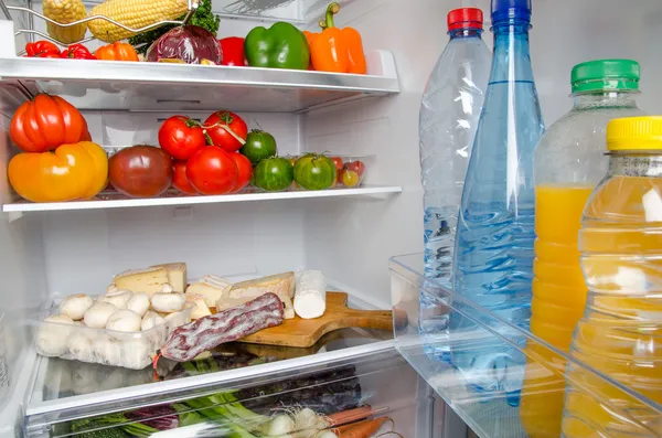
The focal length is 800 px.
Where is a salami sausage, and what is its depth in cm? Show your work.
Position in the image: (223, 328)
Edges: (161, 352), (281, 305)
Size in pixels = √((281 − 161)² + (352 − 305)²) = 129 px
Actual size ≈ 16.0 cm
Distance = focal length × actual size ÷ size in pixels = 800 × 16.0 ÷ 129 = 99.2 cm
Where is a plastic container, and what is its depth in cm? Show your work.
Position in the image: (104, 341)
Edges: (34, 339), (189, 321)
Size in pixels = √((189 − 34)² + (339 − 321)²) = 156 px
Actual size ≈ 18.5 cm
Distance = focal length × actual size ÷ size in pixels = 800 × 18.5 ÷ 156 = 94.9 cm
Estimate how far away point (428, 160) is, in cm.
93.6
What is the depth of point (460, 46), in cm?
82.0
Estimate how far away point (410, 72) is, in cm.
105.6
